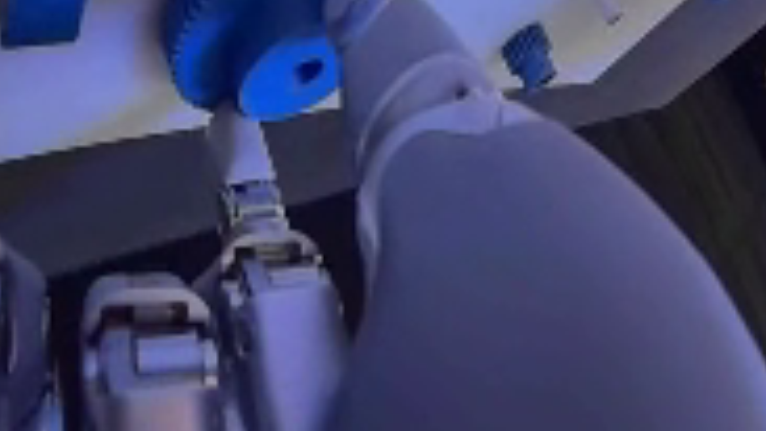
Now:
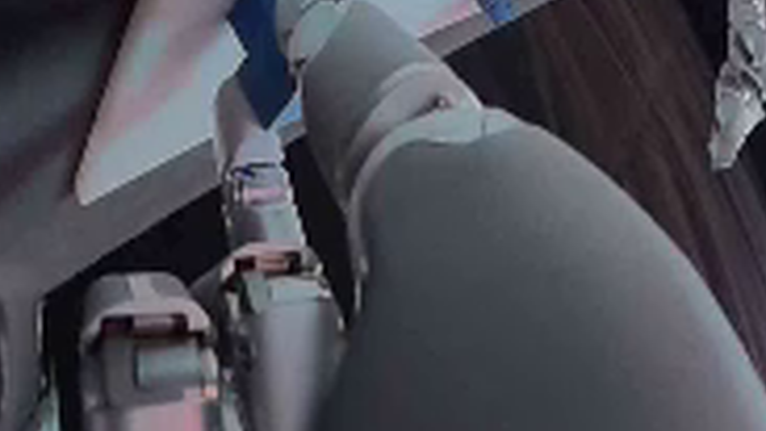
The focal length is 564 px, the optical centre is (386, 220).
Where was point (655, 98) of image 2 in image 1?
[732, 251]
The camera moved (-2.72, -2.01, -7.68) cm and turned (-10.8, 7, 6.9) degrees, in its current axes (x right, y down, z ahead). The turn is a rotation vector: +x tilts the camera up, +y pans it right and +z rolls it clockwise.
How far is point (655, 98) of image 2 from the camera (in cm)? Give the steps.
Match in image 1: (732, 251)
Lens distortion: too large to triangulate
Depth ~ 175.9 cm
